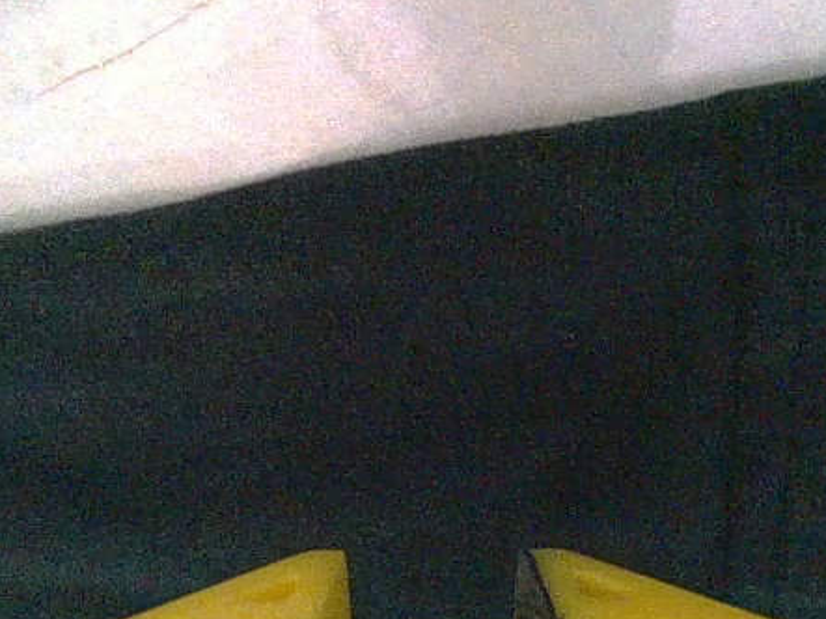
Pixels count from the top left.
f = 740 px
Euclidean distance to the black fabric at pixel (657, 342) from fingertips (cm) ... 4.2
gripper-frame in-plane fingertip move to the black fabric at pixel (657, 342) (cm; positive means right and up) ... 2.8, 2.8
